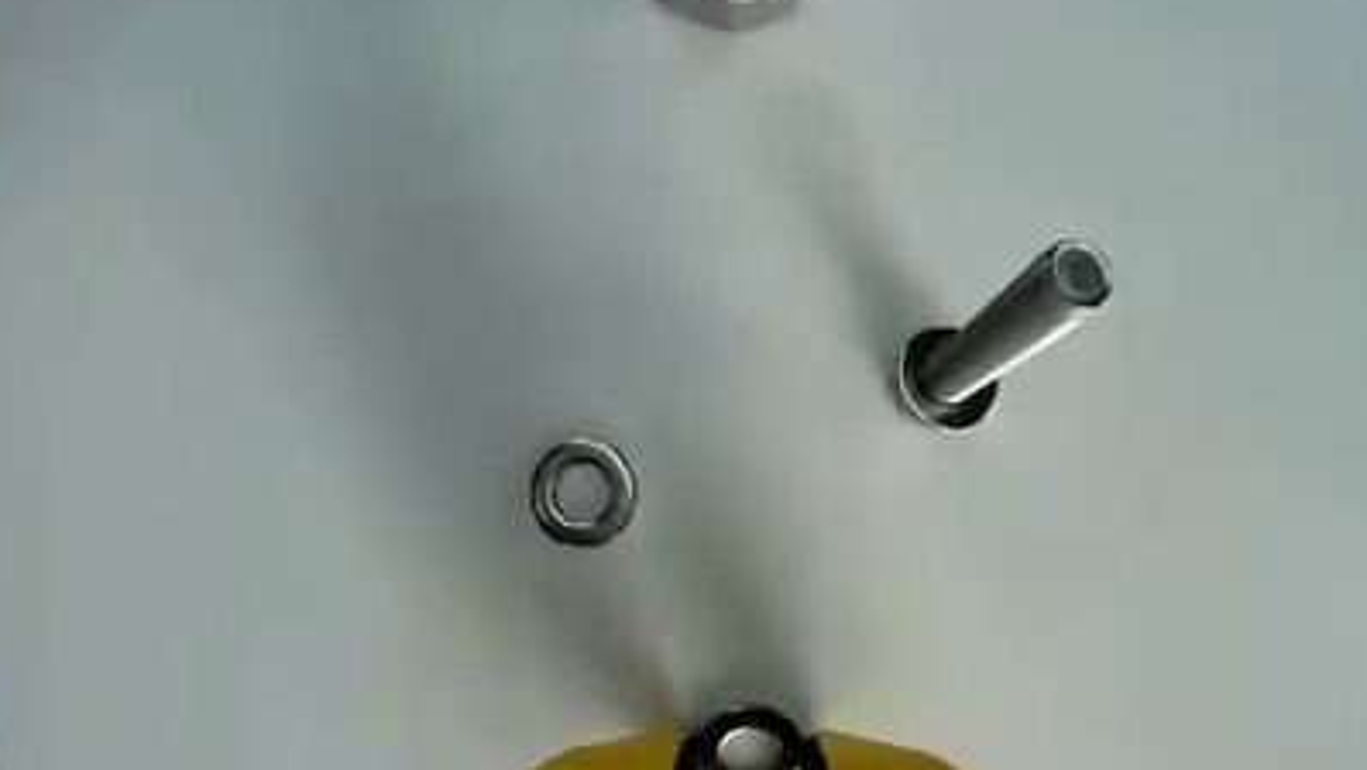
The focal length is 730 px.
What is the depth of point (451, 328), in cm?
13.9
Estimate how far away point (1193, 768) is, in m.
0.122
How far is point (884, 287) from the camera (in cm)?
14.0
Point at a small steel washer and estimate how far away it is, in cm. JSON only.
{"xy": [578, 452], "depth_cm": 13.4}
